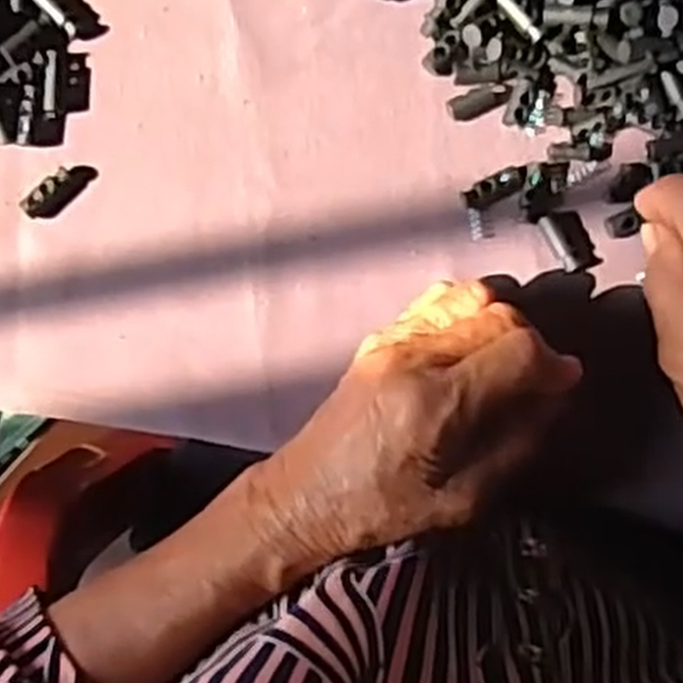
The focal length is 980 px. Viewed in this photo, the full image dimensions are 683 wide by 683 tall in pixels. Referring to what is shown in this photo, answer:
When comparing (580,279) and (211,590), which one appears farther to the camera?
(580,279)

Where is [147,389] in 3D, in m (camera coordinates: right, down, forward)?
(-0.081, 0.020, 0.401)

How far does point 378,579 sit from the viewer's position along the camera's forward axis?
1.052 feet

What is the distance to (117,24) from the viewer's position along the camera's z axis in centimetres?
40.2

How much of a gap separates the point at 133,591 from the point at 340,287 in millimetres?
145

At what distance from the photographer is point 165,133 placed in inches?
15.89

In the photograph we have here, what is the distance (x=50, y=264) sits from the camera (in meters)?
0.40

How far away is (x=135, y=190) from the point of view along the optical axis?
403mm

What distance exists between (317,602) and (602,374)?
0.545ft

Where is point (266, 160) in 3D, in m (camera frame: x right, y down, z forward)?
(-0.031, -0.074, 0.403)

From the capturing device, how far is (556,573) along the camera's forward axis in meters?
0.37

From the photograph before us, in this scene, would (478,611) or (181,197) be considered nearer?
(478,611)

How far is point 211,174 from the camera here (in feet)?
1.32

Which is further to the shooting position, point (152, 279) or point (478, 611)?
point (152, 279)

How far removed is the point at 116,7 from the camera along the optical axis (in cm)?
40.2

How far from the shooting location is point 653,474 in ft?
1.32

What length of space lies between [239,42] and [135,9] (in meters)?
0.04

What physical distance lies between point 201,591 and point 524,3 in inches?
10.08

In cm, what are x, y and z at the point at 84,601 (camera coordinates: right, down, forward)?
(-9.9, 10.0, 37.1)

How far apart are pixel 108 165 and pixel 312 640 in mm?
220

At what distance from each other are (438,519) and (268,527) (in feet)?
0.21
